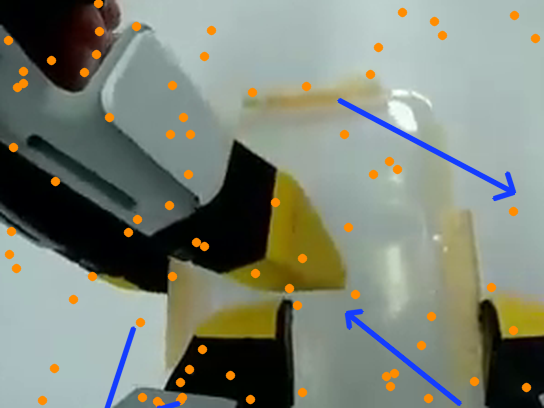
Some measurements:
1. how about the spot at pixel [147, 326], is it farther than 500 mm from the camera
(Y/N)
N
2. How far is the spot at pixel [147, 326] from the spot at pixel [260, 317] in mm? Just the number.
169
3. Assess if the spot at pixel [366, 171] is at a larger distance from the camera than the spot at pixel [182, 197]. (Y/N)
Y
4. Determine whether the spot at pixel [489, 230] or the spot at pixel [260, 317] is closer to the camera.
spot at pixel [260, 317]
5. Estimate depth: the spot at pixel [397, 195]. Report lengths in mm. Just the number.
207
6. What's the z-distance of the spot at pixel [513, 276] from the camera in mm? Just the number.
171
